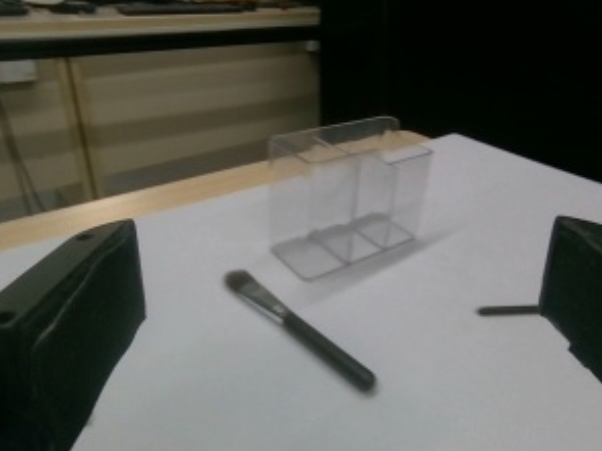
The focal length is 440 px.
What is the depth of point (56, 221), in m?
0.452
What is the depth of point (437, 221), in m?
0.435
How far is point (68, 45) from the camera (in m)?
0.948
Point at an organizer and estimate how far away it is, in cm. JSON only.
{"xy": [349, 192], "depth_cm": 32.7}
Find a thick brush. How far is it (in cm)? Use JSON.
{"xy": [301, 329], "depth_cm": 28.7}
